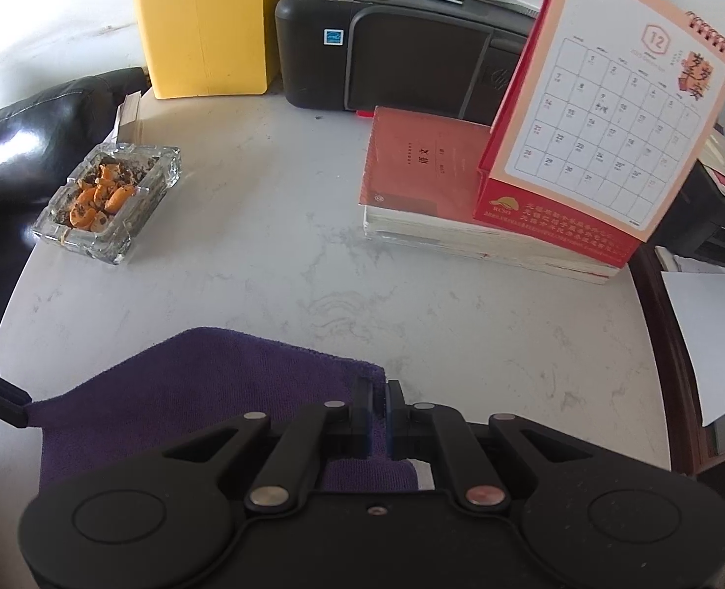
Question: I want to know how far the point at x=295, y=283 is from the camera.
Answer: That's 271 mm.

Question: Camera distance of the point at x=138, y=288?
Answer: 257 mm, roughly.

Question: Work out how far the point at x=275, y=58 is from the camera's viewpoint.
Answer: Close to 376 mm.

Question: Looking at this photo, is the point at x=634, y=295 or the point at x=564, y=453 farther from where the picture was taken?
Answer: The point at x=634, y=295, by depth.

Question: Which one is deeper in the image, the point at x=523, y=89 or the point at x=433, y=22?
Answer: The more distant is the point at x=433, y=22.

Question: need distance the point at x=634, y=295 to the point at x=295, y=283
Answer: It comes to 324 mm.

